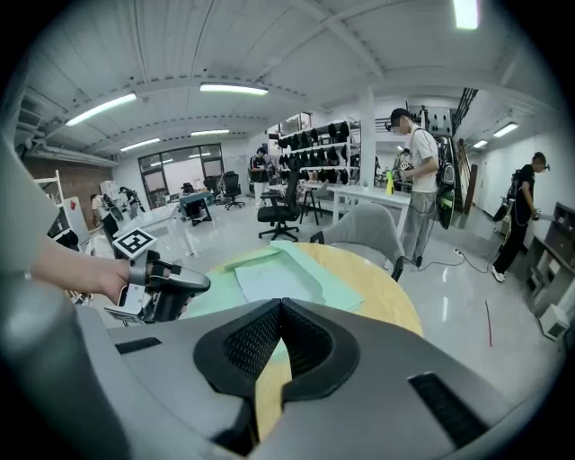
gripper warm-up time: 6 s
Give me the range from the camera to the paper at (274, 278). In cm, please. 38 centimeters.
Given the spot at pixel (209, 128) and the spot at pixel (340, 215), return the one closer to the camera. The spot at pixel (340, 215).
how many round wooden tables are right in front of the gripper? There is one round wooden table in front of the gripper.
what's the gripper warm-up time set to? The gripper warm-up time is 6 s.
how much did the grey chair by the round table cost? I can't tell the chair's price from a photo.
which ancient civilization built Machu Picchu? The Inca built Machu Picchu.
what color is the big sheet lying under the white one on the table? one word Green
